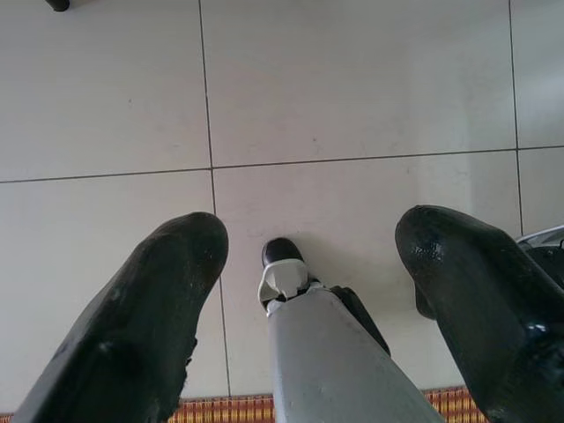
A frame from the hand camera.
Operator: What's the depth of pixel column 129, row 197 in this frame? Answer in a sentence.
Robot: The depth at pixel column 129, row 197 is 0.625 meters.
Operator: How far away from the viewer does pixel column 216, row 19 sit? Answer in a sentence.
Robot: Pixel column 216, row 19 appears at a camera distance of 0.634 meters.
Operator: i need the depth for pixel column 323, row 126
Answer in a sentence.
Robot: The camera sees pixel column 323, row 126 at a depth of 0.646 meters.
Operator: Can you tell how far pixel column 258, row 194 is from the camera? Answer in a sentence.
Robot: The z-distance from the camera to pixel column 258, row 194 is 0.641 meters.
